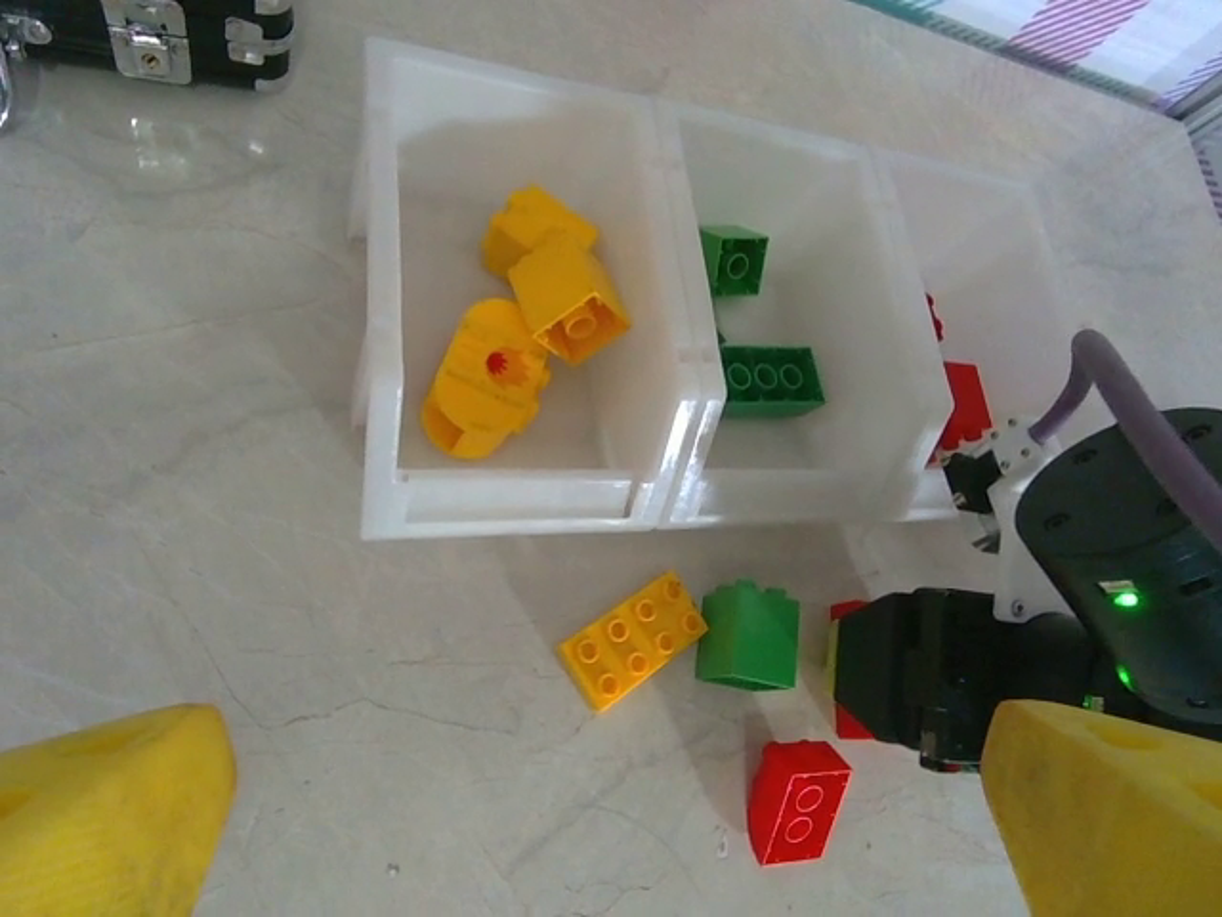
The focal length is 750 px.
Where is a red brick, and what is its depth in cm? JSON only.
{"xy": [800, 801], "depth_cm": 31.1}
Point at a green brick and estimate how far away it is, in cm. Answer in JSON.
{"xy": [747, 637], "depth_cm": 31.6}
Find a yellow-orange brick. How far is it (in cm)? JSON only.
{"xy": [632, 640], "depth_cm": 31.8}
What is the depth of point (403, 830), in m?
0.271
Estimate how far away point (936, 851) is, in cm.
35.6
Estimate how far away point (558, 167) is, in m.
0.339
